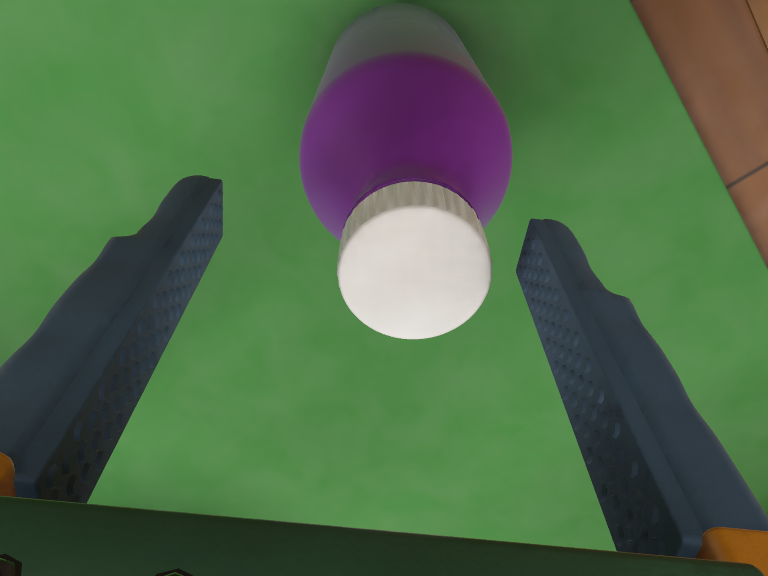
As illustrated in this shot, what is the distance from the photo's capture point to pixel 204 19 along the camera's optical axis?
0.32 m

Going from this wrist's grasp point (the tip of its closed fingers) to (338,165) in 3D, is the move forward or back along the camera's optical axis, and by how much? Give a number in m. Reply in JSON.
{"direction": "forward", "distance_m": 0.022}

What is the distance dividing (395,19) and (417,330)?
16.5cm

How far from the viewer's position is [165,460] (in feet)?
1.58

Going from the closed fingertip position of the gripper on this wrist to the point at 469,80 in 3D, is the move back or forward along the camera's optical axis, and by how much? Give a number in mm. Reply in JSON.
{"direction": "forward", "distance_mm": 32}

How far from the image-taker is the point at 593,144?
35.3 cm

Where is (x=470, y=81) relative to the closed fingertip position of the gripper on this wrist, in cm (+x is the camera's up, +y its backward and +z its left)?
(5.0, -3.2, -3.0)

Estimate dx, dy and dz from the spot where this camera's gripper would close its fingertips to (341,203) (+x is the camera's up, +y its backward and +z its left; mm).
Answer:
(9, -23, 11)

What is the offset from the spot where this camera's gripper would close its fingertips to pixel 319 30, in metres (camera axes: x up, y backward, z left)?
(0.117, -0.155, 0.031)

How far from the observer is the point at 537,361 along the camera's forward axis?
0.43 meters

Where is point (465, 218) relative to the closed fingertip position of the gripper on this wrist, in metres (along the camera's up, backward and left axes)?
(0.000, 0.021, -0.022)

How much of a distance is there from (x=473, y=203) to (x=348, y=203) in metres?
0.04

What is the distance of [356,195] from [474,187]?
3.6cm

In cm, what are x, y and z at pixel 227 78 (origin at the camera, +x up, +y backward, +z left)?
(11.3, -33.5, 8.4)

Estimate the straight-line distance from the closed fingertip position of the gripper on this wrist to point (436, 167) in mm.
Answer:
26

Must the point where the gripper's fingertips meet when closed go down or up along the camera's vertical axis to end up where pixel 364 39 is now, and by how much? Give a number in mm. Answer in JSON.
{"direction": "up", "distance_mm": 80}

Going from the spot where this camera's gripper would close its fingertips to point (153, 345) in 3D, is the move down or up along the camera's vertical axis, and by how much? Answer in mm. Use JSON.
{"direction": "down", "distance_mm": 27}

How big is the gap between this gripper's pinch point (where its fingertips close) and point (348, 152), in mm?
32

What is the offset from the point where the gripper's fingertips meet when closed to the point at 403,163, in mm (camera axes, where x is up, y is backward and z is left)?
(18, -6, -8)

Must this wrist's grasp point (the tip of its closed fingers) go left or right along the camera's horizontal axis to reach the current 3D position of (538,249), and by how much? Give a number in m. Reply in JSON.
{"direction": "right", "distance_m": 0.041}
